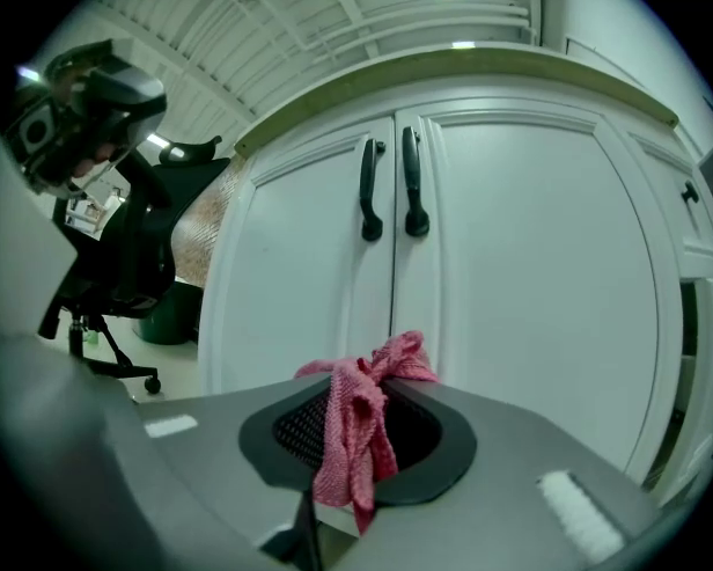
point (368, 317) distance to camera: 12.7 cm
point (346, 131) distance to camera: 19.2 cm
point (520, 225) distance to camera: 9.3 cm
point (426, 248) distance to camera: 11.8 cm
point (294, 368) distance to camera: 15.1 cm
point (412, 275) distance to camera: 11.9 cm
